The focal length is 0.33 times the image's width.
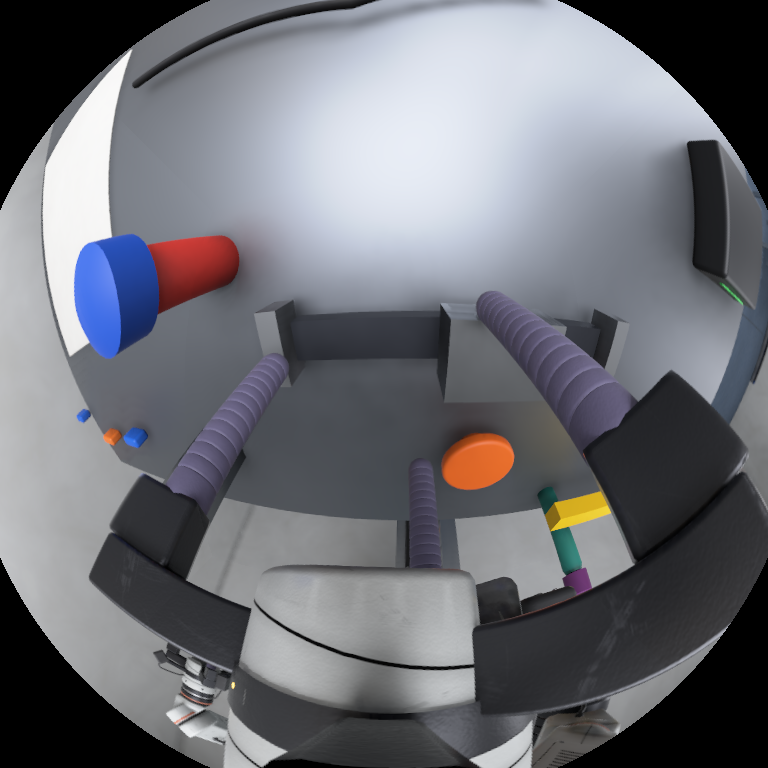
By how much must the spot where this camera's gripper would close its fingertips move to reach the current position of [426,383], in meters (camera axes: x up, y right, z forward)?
(0.001, 0.032, 0.083)

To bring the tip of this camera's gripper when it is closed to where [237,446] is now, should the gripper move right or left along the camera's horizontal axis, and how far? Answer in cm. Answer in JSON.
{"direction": "left", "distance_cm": 5.9}

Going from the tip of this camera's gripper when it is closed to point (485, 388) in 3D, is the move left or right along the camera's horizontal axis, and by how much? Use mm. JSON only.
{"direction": "right", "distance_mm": 53}

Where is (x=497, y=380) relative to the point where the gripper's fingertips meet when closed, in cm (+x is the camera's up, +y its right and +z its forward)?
(0.3, 5.9, -0.5)

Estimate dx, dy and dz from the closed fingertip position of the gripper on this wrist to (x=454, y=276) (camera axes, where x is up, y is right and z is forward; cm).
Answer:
(8.2, 4.7, 3.3)

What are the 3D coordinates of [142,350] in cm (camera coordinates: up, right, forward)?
(4.3, -31.3, 22.1)

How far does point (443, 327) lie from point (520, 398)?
0.065 metres

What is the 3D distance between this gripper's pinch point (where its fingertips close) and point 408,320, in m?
0.048

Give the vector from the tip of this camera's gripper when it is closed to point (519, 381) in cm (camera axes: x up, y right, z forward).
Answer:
(0.2, 7.4, -0.6)

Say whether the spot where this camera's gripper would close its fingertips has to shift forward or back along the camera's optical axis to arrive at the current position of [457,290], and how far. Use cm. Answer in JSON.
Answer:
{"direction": "forward", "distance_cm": 3.9}

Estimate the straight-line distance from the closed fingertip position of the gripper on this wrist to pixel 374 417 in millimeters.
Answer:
112

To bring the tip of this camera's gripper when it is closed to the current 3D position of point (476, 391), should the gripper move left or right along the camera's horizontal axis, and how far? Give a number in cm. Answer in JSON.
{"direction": "right", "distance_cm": 4.8}

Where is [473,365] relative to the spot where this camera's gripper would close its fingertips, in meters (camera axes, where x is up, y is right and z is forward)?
(0.011, 0.043, -0.009)

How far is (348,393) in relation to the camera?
0.234 meters

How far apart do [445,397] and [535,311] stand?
83 millimetres

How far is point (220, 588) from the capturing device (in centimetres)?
104.5

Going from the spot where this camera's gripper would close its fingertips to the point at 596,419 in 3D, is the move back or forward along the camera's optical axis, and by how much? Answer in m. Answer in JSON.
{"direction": "back", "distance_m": 0.106}

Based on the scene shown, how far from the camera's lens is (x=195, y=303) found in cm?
19.2

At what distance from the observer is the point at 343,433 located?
0.261m

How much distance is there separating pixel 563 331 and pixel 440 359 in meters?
0.079
